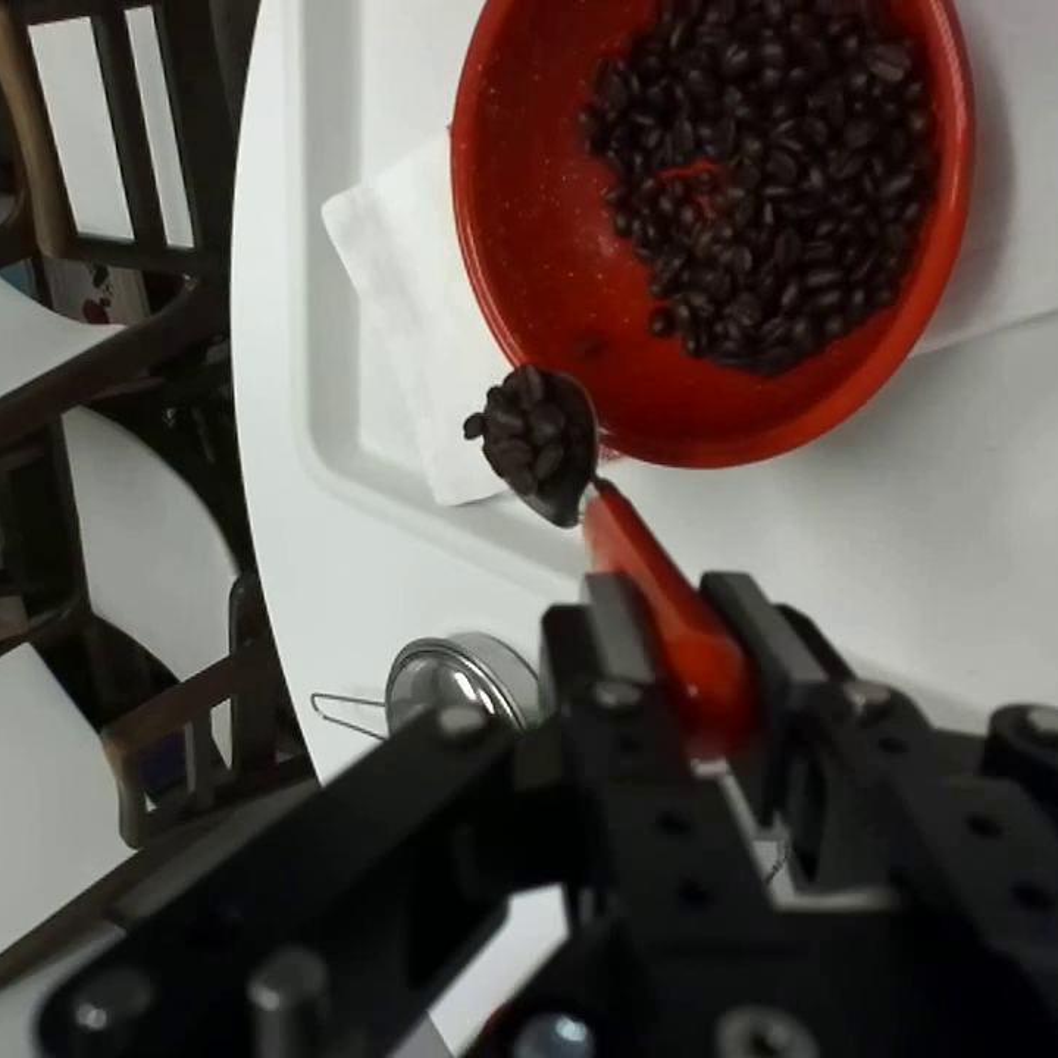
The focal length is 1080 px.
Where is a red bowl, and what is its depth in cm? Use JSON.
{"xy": [692, 413], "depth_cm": 32.7}
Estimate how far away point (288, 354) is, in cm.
53.3
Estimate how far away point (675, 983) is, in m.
0.08
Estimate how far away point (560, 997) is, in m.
0.09
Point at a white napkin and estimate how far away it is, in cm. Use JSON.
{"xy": [391, 215], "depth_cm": 43.6}
